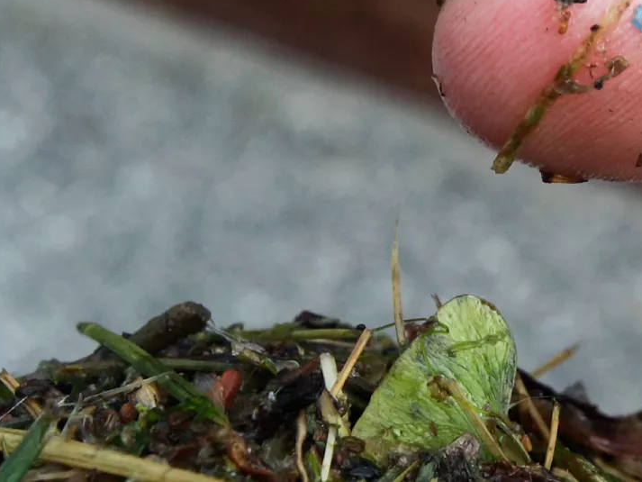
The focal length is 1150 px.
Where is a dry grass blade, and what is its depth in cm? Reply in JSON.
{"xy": [565, 78], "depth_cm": 7.8}
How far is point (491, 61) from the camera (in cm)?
7.9
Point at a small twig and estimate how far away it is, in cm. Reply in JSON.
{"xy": [396, 286], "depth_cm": 7.8}
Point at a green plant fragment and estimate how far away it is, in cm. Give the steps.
Position in the image: (445, 386)
Edges: (375, 460), (503, 320)
Size in pixels = √((503 − 375)² + (460 − 320)²) = 190 px
Actual size ≈ 1.1 cm
Distance from the camera = focal length × actual size ÷ size in pixels = 1150 × 1.1 ÷ 190 = 6.7 cm
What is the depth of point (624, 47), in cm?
7.8
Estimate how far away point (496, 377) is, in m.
0.071
